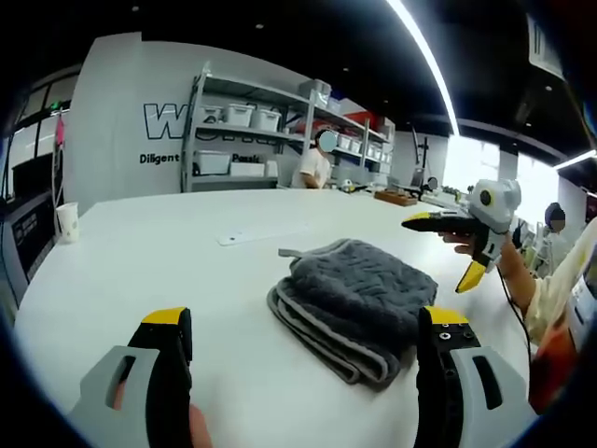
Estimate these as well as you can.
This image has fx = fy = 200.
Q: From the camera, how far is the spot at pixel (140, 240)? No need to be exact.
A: Approx. 0.32 m.
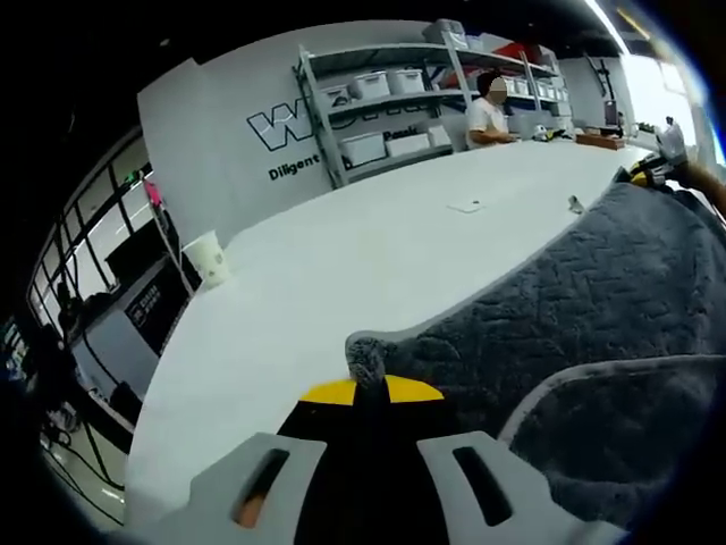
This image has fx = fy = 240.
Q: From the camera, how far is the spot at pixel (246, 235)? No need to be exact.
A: Approx. 0.65 m.
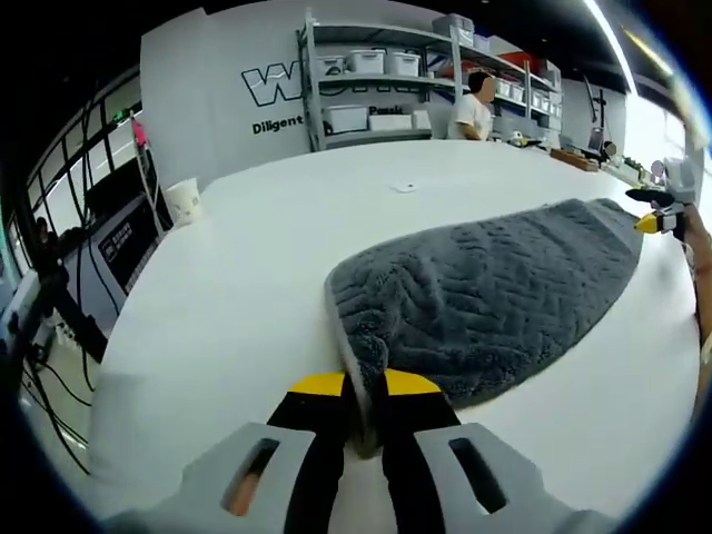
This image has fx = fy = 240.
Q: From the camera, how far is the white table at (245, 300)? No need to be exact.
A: Approx. 0.20 m.
